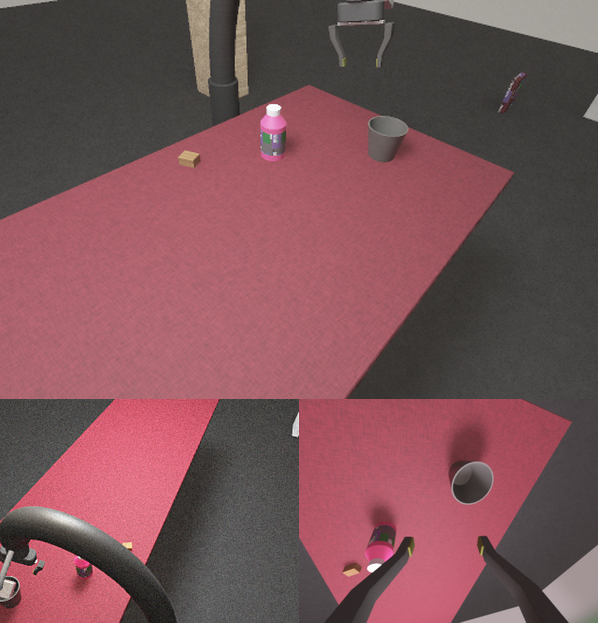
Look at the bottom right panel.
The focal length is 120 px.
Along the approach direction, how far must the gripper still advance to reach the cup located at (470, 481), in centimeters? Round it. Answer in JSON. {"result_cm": 21}
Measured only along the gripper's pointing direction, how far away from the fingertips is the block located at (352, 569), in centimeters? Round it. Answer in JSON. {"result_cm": 14}
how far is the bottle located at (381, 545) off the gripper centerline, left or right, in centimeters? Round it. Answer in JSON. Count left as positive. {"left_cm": 14}
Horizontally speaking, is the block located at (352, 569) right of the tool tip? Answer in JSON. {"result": false}
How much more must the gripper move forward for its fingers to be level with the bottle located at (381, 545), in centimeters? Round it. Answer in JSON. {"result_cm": 10}
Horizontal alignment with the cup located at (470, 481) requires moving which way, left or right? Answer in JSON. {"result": "right"}
